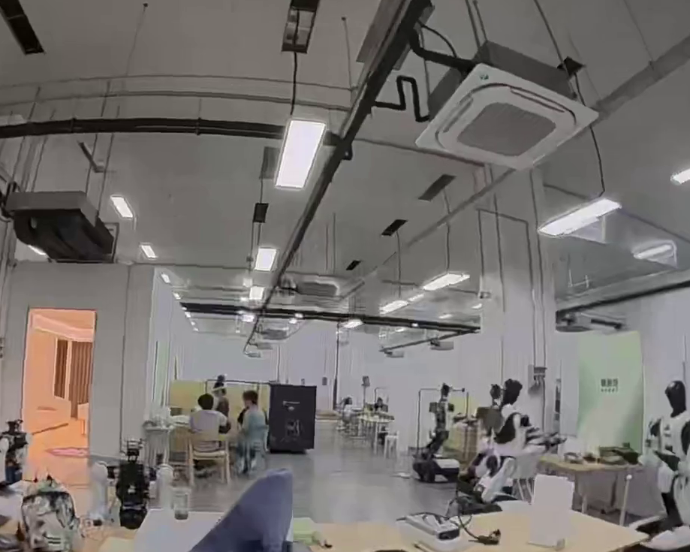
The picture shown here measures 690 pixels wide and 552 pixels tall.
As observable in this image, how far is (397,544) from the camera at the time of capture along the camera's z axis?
1594mm

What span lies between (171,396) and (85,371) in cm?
183.3

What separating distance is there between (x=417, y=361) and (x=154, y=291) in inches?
196.03

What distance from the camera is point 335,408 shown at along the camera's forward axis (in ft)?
26.959

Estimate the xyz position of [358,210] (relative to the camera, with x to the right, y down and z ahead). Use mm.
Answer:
(312, -1427, 9346)

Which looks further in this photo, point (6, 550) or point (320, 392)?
point (320, 392)

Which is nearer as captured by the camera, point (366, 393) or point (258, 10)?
point (258, 10)

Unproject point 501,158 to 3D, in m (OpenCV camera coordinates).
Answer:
(1.290, -0.987, 3.344)

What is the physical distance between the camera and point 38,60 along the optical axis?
4104 mm

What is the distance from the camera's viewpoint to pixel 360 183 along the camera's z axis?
813.6 cm

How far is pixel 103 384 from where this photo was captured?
5243 millimetres

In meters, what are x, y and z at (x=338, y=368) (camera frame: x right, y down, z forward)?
(-0.118, 1.834, 8.409)

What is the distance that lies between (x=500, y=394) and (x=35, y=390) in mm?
6651

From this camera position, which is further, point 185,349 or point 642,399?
point 185,349

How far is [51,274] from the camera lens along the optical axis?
5385 millimetres

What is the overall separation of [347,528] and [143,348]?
4788 millimetres

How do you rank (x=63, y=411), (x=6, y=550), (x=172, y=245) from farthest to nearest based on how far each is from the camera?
(x=172, y=245) > (x=63, y=411) > (x=6, y=550)

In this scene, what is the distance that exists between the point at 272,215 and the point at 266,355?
3.163 m

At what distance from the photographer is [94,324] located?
213.62 inches

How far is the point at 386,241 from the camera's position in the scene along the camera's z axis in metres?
10.147

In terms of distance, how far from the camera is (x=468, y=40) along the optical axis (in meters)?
4.447

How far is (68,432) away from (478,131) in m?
6.508

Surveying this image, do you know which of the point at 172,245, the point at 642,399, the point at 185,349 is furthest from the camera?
the point at 172,245
